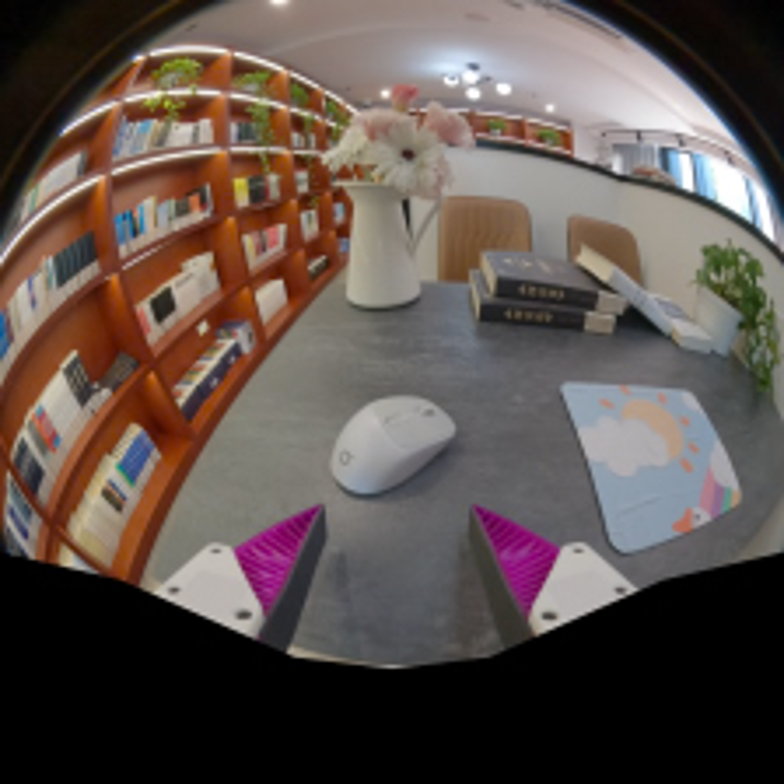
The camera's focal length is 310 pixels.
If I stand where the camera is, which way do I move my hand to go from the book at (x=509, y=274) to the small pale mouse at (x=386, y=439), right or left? left
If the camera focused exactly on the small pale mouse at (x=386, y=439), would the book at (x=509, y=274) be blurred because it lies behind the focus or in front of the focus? behind the focus
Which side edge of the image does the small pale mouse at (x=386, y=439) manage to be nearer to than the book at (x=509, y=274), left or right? left
